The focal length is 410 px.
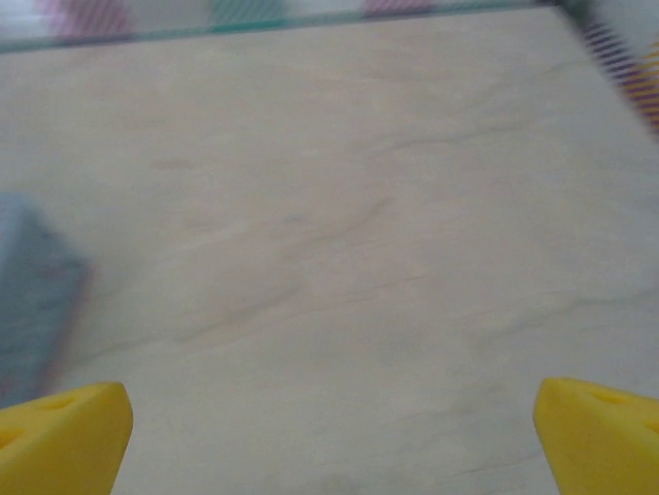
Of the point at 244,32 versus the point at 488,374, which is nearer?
the point at 488,374

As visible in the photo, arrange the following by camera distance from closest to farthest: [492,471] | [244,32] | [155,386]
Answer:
[492,471]
[155,386]
[244,32]

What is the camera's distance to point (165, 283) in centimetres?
27.6

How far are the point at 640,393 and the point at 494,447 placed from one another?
0.096m

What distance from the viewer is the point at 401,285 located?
0.897 ft

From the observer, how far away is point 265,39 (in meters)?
0.426

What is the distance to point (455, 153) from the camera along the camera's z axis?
1.104 feet

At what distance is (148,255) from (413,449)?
214 mm

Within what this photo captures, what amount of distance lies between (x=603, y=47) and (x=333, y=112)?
0.324 meters

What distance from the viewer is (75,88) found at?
38.7cm

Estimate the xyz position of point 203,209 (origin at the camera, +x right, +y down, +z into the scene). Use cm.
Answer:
(-9.3, -3.0, 30.8)

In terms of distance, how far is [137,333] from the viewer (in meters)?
0.257

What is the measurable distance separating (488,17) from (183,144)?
361 millimetres

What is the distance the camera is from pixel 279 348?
9.89 inches

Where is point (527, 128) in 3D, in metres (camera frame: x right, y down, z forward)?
(0.178, -0.105, 0.352)

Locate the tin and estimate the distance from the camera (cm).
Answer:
(31, 294), 24.7 cm

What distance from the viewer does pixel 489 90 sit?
1.244 ft

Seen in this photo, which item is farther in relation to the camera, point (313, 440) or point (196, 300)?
point (196, 300)
